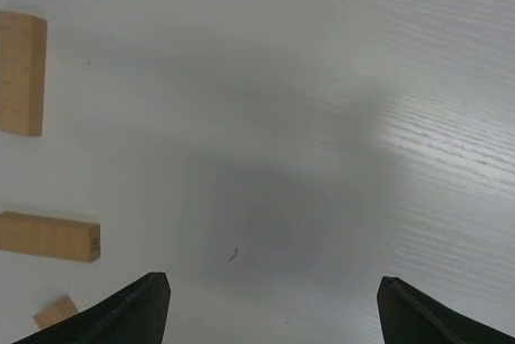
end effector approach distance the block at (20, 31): 7 in
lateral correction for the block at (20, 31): left
